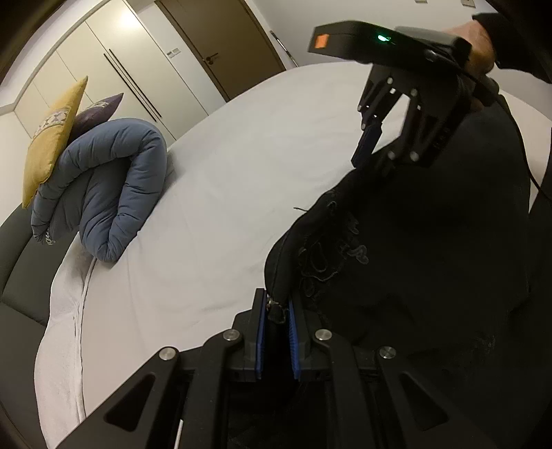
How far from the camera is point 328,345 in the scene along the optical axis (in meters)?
0.072

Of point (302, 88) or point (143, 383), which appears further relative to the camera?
point (302, 88)

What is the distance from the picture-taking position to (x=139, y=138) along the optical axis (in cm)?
41.7

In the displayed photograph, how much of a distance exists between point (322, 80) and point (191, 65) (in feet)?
7.740

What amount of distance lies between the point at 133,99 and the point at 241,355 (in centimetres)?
230.2

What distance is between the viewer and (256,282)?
213mm

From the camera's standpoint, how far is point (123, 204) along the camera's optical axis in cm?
45.7

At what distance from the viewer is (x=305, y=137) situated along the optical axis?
0.356 m

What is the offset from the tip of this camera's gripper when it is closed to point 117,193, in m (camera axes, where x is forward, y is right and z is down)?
(0.342, -0.450, -0.164)

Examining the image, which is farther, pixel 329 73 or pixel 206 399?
pixel 329 73

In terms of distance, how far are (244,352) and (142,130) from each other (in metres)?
0.582

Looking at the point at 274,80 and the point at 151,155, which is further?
the point at 274,80

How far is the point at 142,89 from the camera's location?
4.414 ft

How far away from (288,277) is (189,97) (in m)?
2.266

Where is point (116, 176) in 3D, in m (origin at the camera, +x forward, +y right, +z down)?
(0.453, -0.448, -0.174)

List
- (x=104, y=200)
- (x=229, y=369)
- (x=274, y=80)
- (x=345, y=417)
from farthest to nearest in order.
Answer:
(x=274, y=80)
(x=104, y=200)
(x=229, y=369)
(x=345, y=417)

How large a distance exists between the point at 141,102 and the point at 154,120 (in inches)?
9.81

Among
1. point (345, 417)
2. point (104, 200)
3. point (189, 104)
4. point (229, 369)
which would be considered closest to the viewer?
point (345, 417)

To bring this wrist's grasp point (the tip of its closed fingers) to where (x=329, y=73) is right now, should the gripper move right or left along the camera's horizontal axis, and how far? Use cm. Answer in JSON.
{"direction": "right", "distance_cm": 20.9}

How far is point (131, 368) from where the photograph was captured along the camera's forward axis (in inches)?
8.63

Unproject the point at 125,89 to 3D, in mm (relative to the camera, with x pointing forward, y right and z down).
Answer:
(1243, -1419, -1401)

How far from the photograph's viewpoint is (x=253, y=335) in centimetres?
8.0

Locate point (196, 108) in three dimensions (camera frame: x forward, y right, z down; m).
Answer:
(1.757, -0.814, -1.309)

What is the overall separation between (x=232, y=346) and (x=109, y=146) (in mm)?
587

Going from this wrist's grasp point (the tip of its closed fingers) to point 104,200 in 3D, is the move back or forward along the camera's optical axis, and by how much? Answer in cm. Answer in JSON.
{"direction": "forward", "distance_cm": 31.6}

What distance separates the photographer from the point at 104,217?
1.479 feet

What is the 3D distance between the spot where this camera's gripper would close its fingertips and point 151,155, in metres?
0.518
